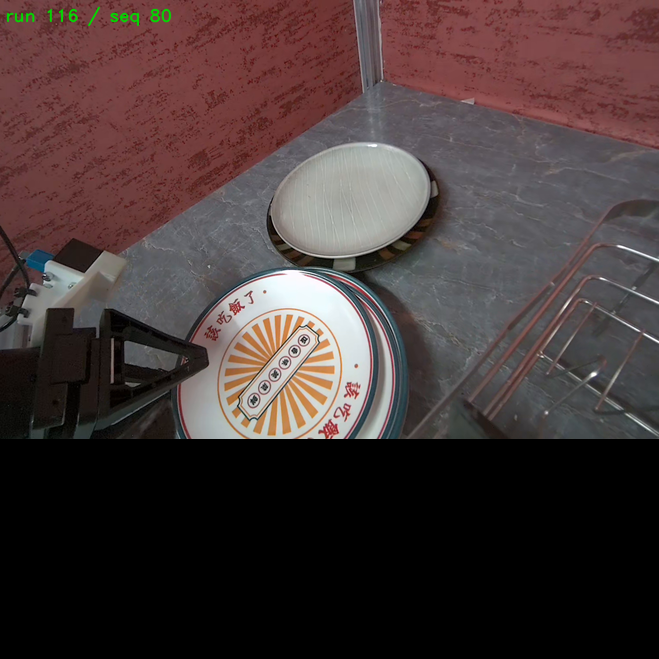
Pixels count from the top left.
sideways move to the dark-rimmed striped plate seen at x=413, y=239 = 12.1 centimetres right
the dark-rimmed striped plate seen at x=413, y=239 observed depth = 31.9 centimetres
